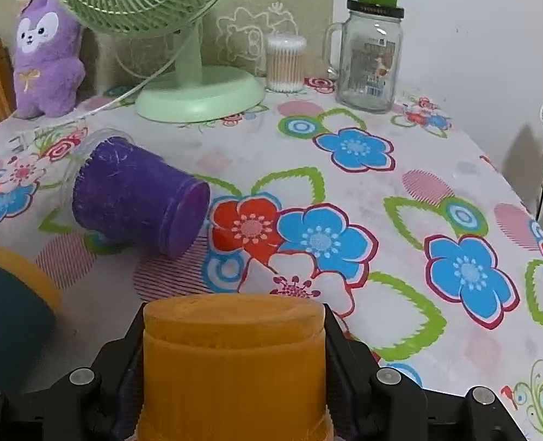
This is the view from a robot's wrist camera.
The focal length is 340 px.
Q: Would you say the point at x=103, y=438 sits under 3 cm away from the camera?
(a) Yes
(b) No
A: b
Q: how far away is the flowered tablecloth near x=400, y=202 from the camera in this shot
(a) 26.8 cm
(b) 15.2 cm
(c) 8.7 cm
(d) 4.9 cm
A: a
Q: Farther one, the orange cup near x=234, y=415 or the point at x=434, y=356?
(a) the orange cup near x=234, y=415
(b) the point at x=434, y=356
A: b
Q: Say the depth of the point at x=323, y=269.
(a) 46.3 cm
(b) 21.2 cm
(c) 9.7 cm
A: b
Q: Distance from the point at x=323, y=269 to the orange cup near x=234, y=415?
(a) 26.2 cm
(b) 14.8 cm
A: b
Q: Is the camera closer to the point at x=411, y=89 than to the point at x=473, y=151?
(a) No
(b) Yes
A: a
